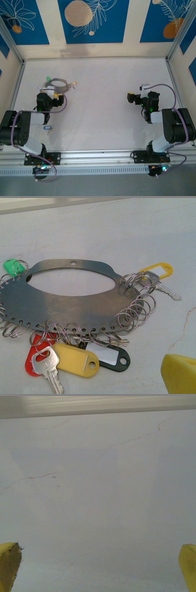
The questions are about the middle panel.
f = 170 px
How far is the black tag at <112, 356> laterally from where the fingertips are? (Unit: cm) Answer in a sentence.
Measured left/right from the fingertips, the black tag at <112, 356> sits 3 centimetres right.
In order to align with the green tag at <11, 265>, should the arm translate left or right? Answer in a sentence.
Horizontally, the green tag at <11, 265> is offset from the gripper to the left.
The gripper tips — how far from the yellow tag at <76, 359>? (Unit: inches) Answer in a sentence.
Measured at the fingertips, my distance to the yellow tag at <76, 359> is 2 inches.
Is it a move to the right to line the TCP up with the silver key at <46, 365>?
no
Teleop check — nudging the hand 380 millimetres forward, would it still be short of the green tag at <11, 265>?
no
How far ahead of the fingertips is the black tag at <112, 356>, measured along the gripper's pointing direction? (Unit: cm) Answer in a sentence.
Along where the gripper points, the separation between its tips and the black tag at <112, 356> is 5 centimetres.
